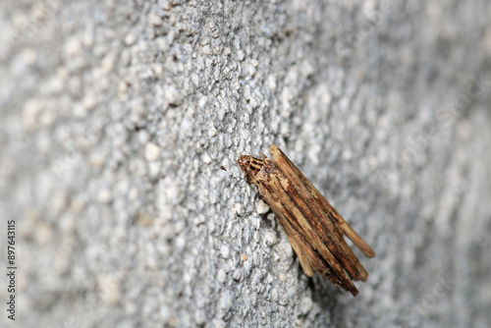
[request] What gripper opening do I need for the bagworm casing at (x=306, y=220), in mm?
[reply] It measures about 7mm.
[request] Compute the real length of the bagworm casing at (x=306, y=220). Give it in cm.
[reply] close to 2.2cm
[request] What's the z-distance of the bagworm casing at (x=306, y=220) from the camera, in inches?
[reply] 3.1in.
